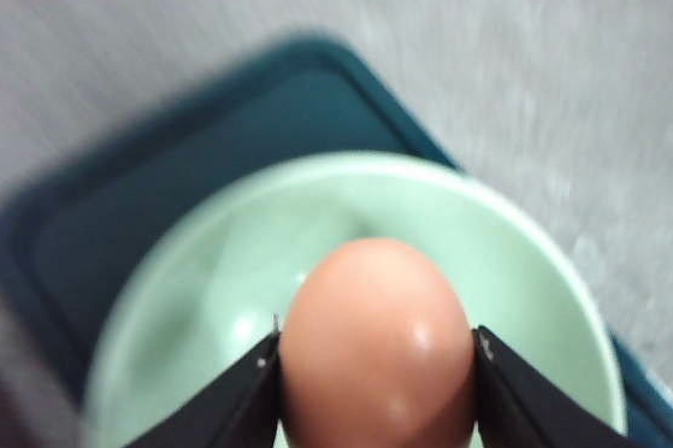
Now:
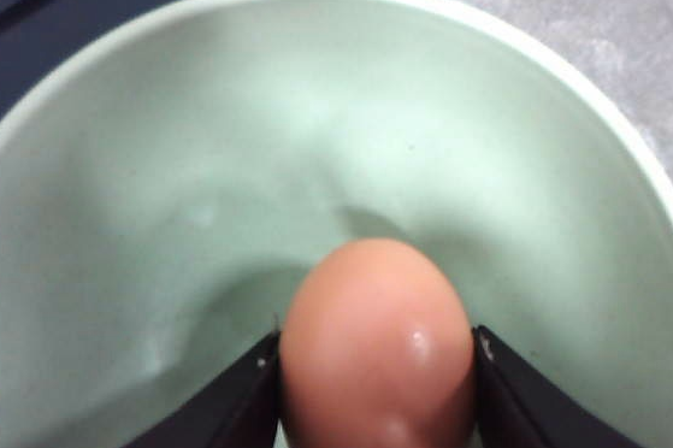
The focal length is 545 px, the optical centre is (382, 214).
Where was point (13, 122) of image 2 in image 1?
[171, 248]
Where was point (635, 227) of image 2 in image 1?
[564, 315]
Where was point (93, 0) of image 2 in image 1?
[185, 146]
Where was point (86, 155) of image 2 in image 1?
[206, 267]
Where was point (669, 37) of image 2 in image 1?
[604, 170]
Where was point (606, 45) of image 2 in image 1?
[557, 176]
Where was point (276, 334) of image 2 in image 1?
on the gripper
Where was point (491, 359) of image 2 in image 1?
on the gripper
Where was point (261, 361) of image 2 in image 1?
on the gripper
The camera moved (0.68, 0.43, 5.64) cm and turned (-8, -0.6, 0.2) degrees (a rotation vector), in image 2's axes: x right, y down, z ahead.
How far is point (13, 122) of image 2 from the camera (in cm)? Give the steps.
In image 1: (171, 248)
Lens distortion: small
Without the rotation = (171, 248) rotated by (8, 0.6, -0.2) degrees = (177, 173)
Disparity in x = 177 - 13 = 164 px
Pixels from centre = 177 - 382 = -205 px
Depth = (focal length * move right - pixels from centre * move ahead) / disparity = (545 * 0.68 - (-205) * 5.64) / 164 = (370.6 - (-1156.2)) / 164 = 1526.8 / 164 = 9.3 cm
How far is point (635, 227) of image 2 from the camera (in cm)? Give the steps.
In image 1: (564, 315)
Lens distortion: small
Without the rotation = (564, 315) rotated by (8, 0.6, -0.2) degrees = (568, 237)
Disparity in x = 568 - 635 = -67 px
Pixels from centre = 568 - 382 = 186 px
Depth = (focal length * move right - pixels from centre * move ahead) / disparity = (545 * 0.68 - 186 * 5.64) / (-67) = (370.6 - 1049.04) / (-67) = -678.44 / (-67) = 10.1 cm
